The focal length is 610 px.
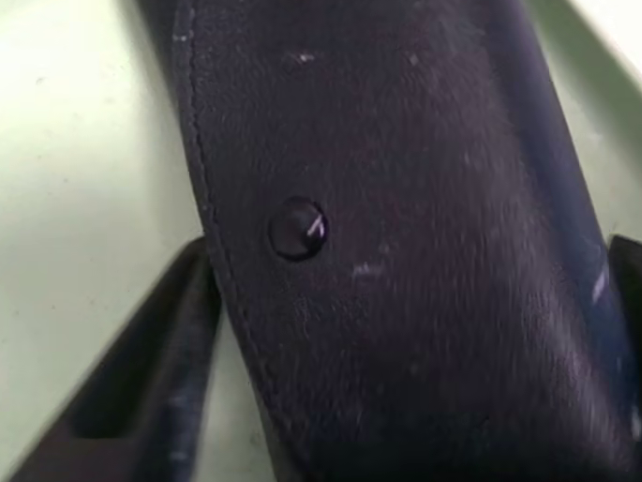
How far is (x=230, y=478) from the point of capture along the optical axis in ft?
0.41

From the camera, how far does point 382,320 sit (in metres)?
0.09

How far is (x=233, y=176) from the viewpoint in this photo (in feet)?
0.32

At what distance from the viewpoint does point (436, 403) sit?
0.278 feet

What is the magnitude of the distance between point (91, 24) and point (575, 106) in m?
0.11

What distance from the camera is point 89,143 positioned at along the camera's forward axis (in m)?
0.14

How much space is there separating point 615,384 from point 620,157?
0.07m

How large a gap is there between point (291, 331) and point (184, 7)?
57 millimetres

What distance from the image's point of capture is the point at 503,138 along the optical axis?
0.293 ft

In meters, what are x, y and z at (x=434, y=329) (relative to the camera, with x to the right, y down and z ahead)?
(0.017, 0.013, 0.086)

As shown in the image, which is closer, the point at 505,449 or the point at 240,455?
the point at 505,449

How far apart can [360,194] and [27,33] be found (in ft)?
0.32

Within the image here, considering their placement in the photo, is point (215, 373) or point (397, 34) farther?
point (215, 373)

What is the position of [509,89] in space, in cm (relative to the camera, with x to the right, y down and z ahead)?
(2.9, -2.3, 9.2)

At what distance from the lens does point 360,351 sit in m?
0.09

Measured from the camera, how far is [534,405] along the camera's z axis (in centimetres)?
8.2
